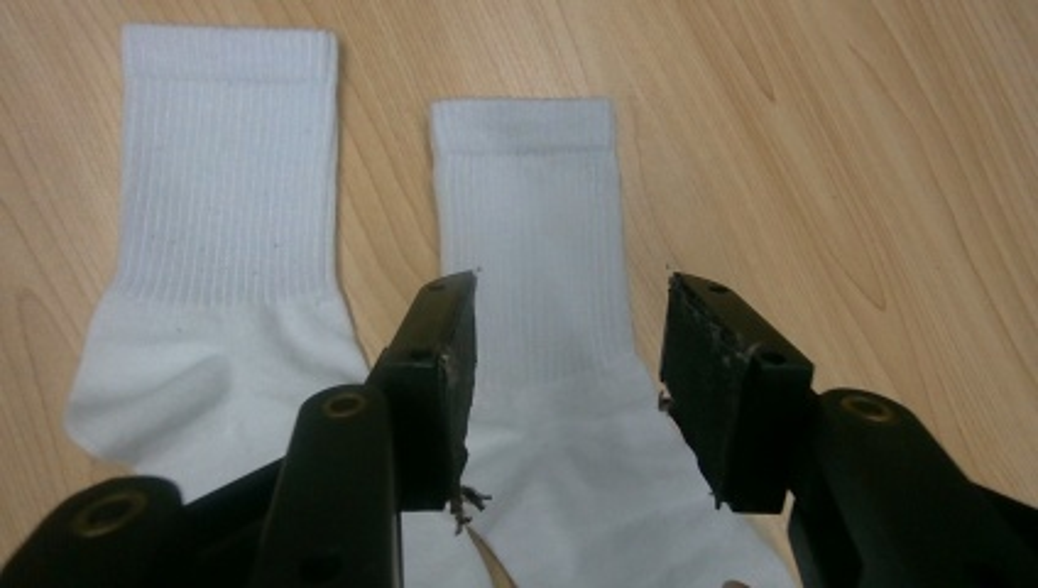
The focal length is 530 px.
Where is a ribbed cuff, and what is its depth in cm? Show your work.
Position in the image: (495, 126)
Edge pixels: (432, 126), (613, 126)
Apparent span = 613 − 432 = 181 px
Actual span ≈ 7.1 cm
Depth = focal length × actual span ÷ apparent span = 530 × 7.1 ÷ 181 = 20.8 cm
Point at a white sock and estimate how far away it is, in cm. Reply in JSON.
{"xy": [601, 518], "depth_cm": 19.4}
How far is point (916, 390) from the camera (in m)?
0.218
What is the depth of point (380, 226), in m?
0.193
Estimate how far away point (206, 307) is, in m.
0.178
